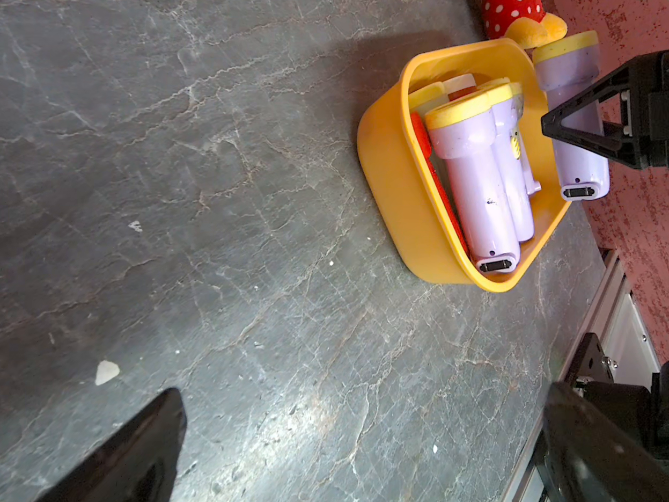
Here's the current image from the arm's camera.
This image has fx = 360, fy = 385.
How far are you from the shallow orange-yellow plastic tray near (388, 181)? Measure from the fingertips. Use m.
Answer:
Approximately 0.17 m
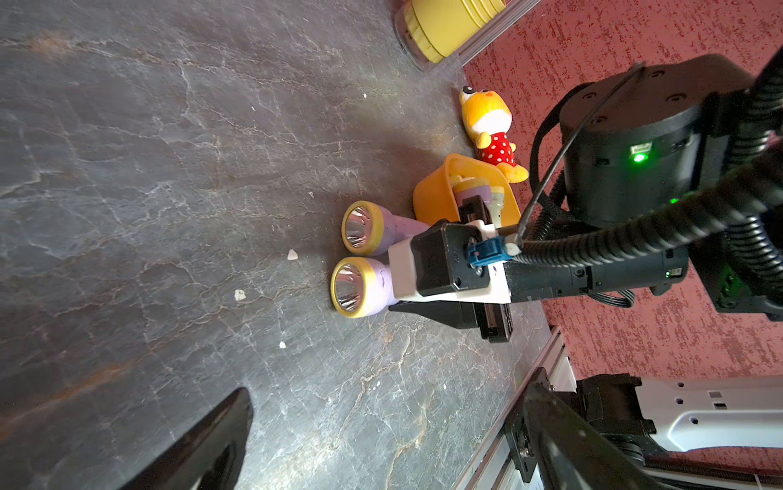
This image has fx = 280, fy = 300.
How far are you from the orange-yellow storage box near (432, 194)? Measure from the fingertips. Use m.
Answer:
Approximately 0.26 m
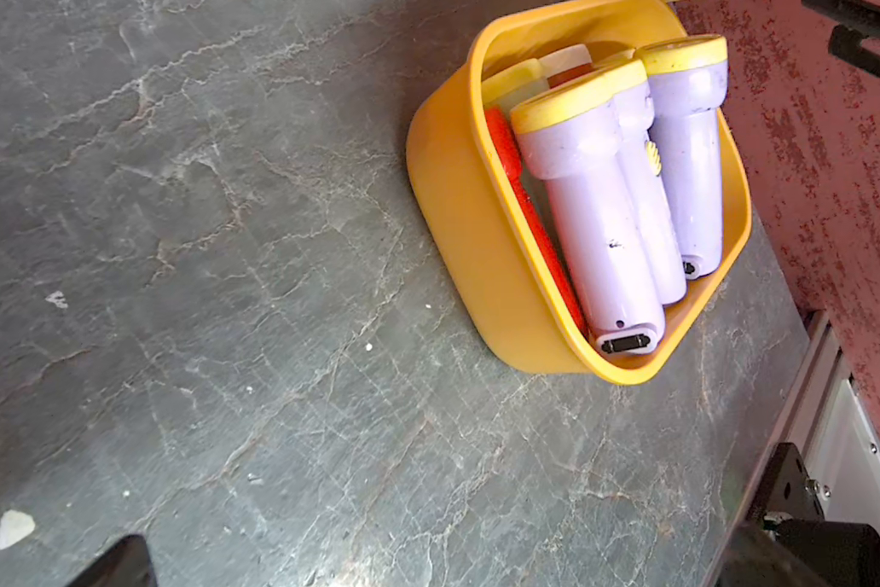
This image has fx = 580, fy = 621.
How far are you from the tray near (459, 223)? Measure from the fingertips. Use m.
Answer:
Approximately 0.17 m
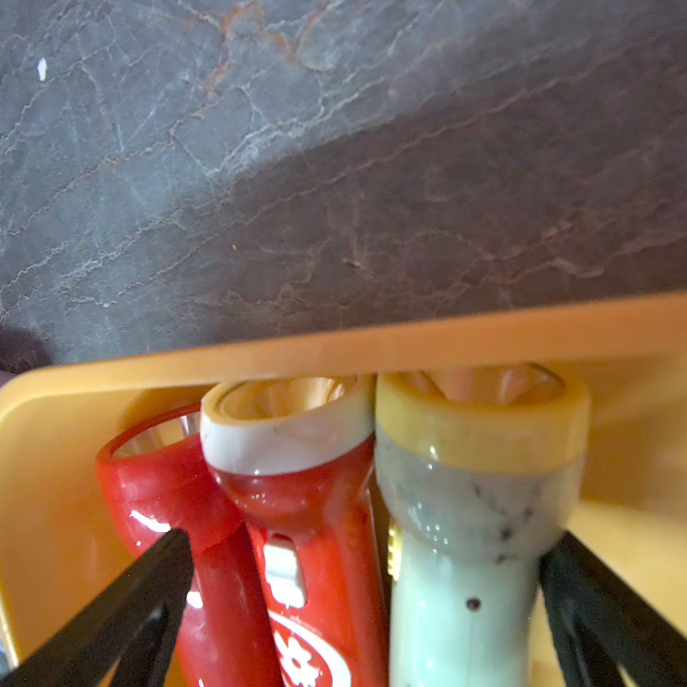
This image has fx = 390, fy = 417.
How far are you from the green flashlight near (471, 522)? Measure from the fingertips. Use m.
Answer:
Approximately 0.04 m
